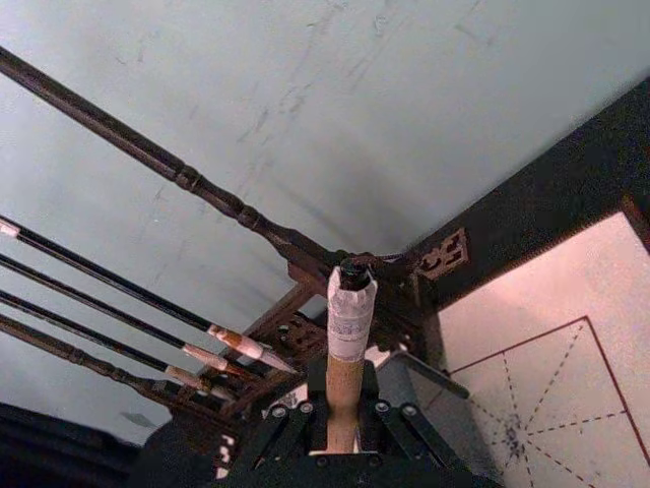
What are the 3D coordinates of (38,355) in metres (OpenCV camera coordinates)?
(-0.476, 0.185, 0.662)

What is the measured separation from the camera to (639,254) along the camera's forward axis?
200mm

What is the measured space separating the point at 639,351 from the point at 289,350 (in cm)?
22.5

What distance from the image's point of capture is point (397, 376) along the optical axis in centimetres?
21.1

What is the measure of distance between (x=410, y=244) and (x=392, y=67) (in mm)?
171

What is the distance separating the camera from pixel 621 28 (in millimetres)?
245

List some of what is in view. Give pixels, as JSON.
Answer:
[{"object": "handle", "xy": [348, 336]}]

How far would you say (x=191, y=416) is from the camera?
39.5 cm

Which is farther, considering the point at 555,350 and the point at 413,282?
the point at 413,282

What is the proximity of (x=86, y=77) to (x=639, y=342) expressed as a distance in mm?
392

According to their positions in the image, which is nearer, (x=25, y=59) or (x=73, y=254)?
(x=73, y=254)

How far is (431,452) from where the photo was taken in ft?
0.39

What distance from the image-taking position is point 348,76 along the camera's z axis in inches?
11.22

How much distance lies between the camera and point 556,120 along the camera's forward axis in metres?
0.29

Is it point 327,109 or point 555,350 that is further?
point 327,109

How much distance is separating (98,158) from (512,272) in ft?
1.17

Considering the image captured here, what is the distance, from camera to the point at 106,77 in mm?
305

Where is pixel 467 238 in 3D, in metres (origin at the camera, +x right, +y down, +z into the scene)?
(0.117, -0.005, 0.322)
